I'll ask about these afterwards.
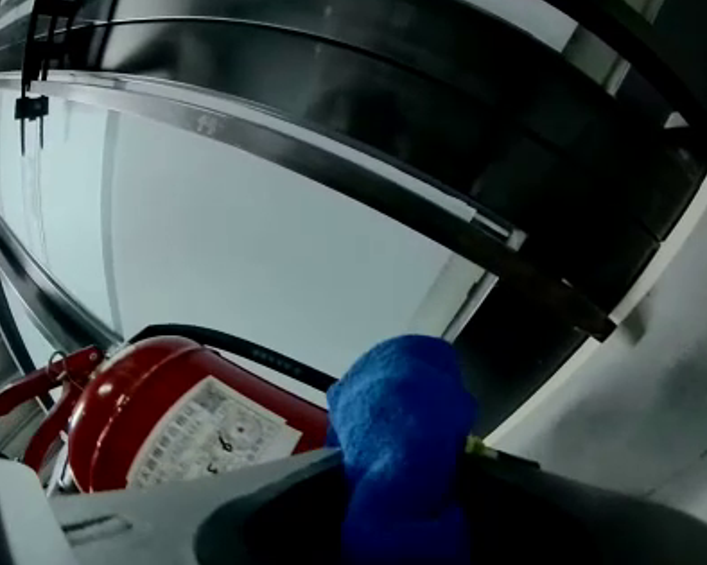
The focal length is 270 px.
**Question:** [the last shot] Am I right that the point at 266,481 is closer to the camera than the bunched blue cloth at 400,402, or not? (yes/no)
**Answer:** yes

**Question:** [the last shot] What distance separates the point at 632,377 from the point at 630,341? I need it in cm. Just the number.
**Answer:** 4.6

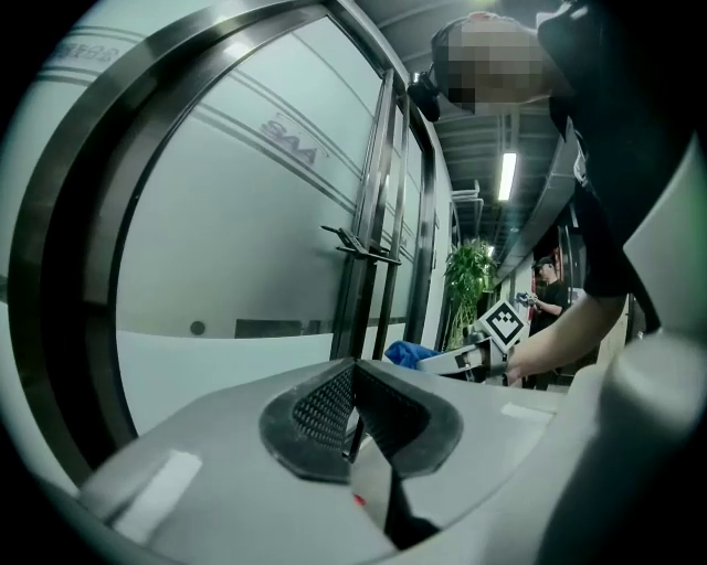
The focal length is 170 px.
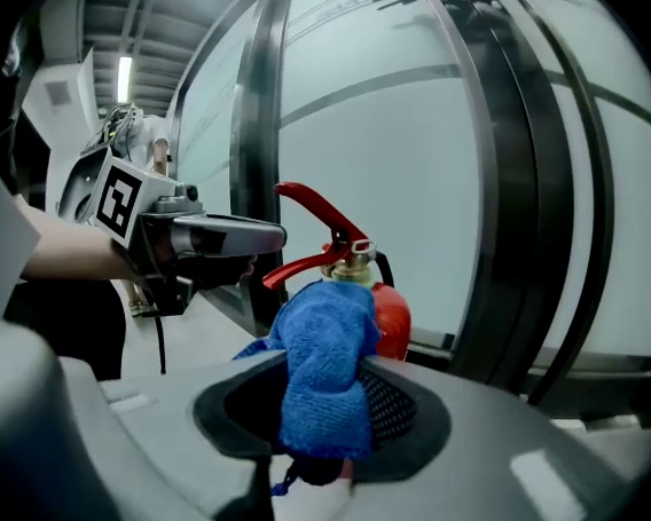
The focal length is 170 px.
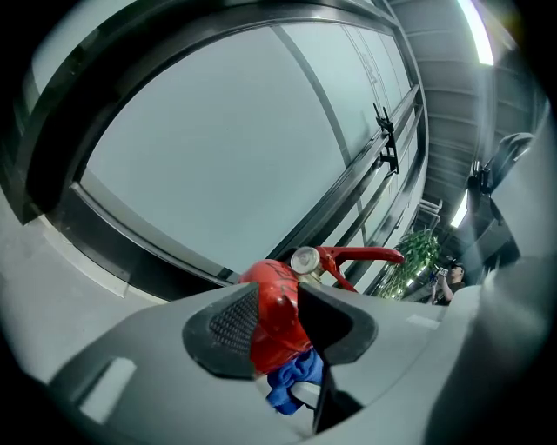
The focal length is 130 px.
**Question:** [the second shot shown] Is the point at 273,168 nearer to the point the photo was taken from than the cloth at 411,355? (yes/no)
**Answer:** no

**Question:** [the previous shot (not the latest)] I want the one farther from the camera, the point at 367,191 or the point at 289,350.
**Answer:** point at 367,191

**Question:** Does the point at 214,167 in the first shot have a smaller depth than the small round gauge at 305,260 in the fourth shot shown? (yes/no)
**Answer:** no

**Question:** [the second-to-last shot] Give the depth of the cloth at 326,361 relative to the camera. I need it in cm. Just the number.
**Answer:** 8.3

